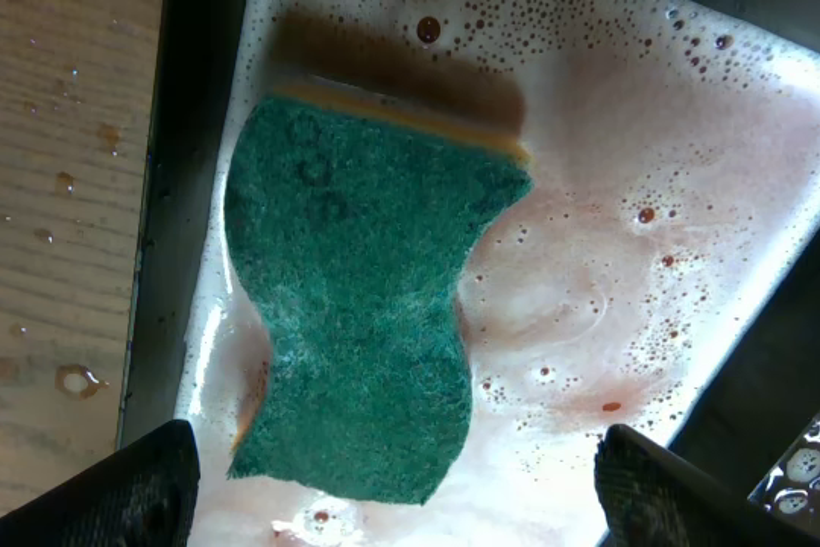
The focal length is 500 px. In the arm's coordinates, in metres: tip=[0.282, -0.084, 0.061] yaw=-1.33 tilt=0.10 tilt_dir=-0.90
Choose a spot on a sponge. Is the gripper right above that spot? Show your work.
Sponge: pixel (357, 304)
Spot straight below the gripper: (379, 332)
Gap right in the image ≈ -0.006 m
Gap up in the image ≈ 0.010 m
Image right, in the arm's axes = (cos(yaw), sin(yaw)) = (cos(-1.33), sin(-1.33)) = (0.238, -0.971)
Image up, in the arm's axes = (-sin(yaw), cos(yaw)) = (0.971, 0.238)
Move = gap right × image right + gap up × image up = -0.006 × (0.238, -0.971) + 0.010 × (0.971, 0.238) = (0.008, 0.008) m
New position = tip + move = (0.282, -0.084) + (0.008, 0.008) = (0.290, -0.076) m
Distance to move = √(0.008² + 0.008²) = 0.011 m
Lined up (within 0.02 m)? 0.011 < 0.02, so yes
